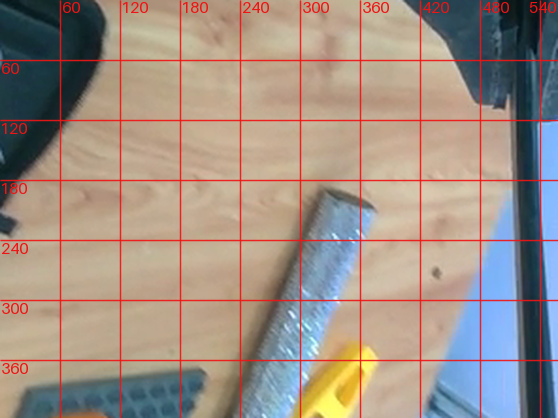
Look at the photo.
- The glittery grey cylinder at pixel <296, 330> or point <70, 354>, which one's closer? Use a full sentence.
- When point <70, 354> and the glittery grey cylinder at pixel <296, 330> are compared by distance to the camera, the closer is point <70, 354>.
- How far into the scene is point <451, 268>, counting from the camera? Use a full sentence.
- The distance between the lens and point <451, 268> is 0.784 metres.
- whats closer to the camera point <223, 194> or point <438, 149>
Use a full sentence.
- Between point <223, 194> and point <438, 149>, the one closer to the camera is point <223, 194>.
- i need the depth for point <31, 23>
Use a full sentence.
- The depth at point <31, 23> is 0.379 metres.
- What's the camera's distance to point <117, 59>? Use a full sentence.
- The estimated depth of point <117, 59> from the camera is 0.431 metres.
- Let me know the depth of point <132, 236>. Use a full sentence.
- Along the camera's viewing axis, point <132, 236> is 0.494 metres out.
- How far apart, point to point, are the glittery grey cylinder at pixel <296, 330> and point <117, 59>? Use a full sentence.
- The real-world distance between the glittery grey cylinder at pixel <296, 330> and point <117, 59> is approximately 0.243 metres.
